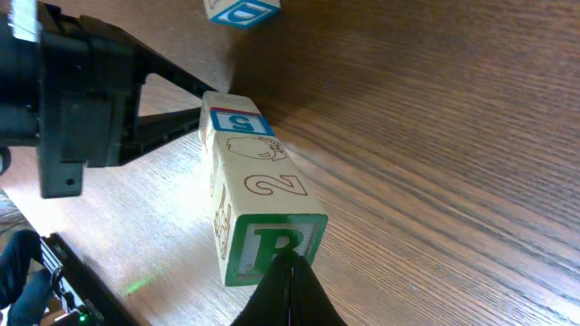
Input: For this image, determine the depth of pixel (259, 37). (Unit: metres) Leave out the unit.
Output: 0.179
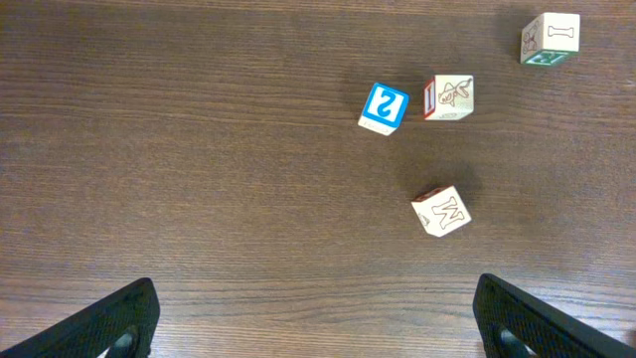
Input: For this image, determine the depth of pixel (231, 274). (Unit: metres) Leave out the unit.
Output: 0.278
